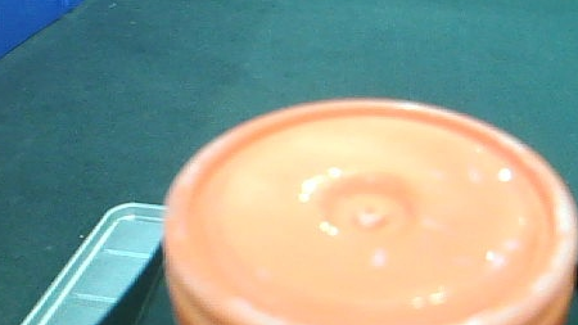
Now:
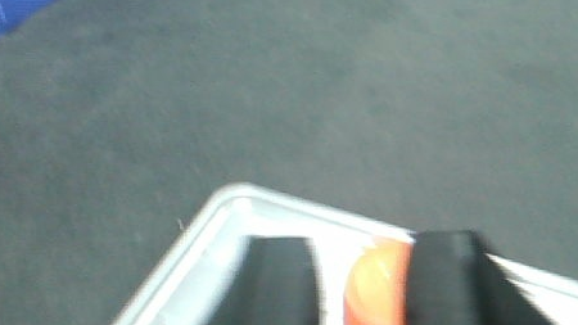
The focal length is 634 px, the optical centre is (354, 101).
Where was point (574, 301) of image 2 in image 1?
hidden
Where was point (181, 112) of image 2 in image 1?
[71, 163]
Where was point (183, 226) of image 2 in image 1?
[83, 237]
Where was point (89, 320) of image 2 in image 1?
[18, 302]
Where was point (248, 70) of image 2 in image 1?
[123, 129]
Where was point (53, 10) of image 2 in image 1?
out of view
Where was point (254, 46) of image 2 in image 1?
[127, 113]
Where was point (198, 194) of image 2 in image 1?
[93, 215]
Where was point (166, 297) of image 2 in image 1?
[77, 279]
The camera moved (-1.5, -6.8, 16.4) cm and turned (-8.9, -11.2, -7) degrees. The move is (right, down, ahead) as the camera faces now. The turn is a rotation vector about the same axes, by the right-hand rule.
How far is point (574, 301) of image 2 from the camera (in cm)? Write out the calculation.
In image 1: hidden, so can't triangulate
Depth by eye: about 33.0 cm
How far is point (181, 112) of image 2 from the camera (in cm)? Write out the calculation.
In image 1: (71, 163)
Lens distortion: small
Without the rotation = (71, 163) rotated by (8.9, 11.2, 7) degrees = (210, 38)
Shift in y = 38 - 112 = -74 px
Pixels from centre = 38 - 101 = -63 px
Depth = (focal length * move down - pixels from centre * move ahead) / shift = (634 * (-6.8) - (-63) * 16.4) / (-74) = (-4311.2 - (-1033.2)) / (-74) = -3278 / (-74) = 44.3 cm
